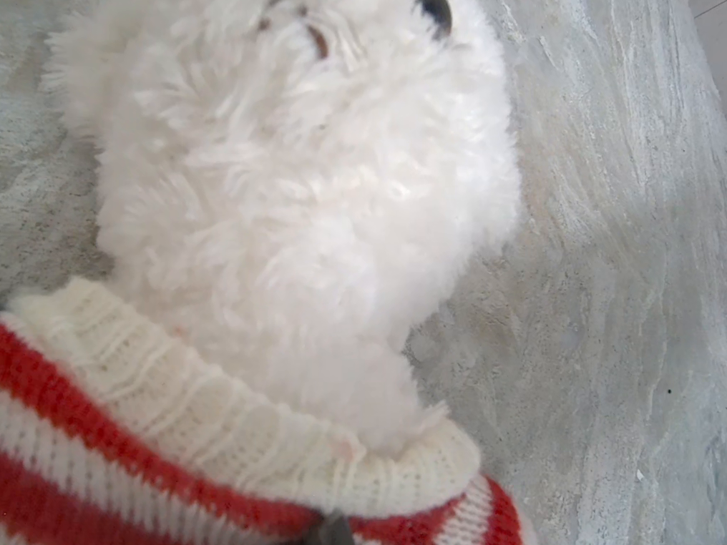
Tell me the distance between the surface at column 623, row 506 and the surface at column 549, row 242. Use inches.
About 6 in, straight-line.
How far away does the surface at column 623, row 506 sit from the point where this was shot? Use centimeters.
It's 30 cm away.
